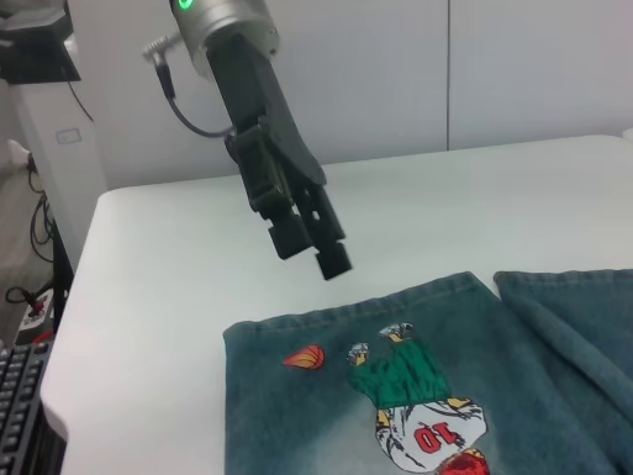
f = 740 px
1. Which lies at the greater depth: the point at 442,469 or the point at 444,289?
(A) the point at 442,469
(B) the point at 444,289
B
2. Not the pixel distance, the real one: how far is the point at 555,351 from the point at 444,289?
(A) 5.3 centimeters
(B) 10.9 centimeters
B
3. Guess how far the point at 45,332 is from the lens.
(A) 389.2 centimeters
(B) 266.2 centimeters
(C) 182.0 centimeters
C
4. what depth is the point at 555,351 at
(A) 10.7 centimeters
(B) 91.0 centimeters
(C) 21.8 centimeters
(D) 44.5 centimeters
D
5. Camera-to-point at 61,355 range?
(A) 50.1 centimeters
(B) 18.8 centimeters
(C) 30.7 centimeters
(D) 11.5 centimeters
A
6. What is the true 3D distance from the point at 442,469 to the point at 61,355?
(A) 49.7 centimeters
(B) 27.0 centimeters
B
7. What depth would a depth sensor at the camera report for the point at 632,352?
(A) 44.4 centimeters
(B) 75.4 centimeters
A
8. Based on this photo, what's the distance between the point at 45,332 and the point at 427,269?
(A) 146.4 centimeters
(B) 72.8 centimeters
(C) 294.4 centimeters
A
